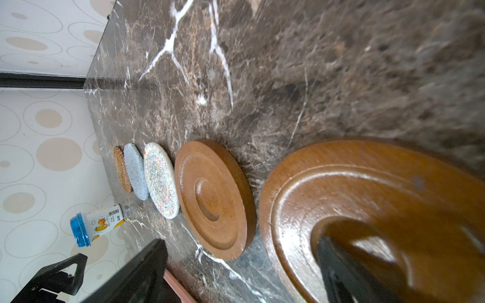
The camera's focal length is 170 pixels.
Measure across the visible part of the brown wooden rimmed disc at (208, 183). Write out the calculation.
True size ≈ 10.0 cm
Edges: (189, 141), (241, 252)
Size in pixels = sqrt((241 - 189)^2 + (252 - 141)^2) = 123 px
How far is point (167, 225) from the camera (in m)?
0.28
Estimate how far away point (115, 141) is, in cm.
40.6
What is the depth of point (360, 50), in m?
0.07
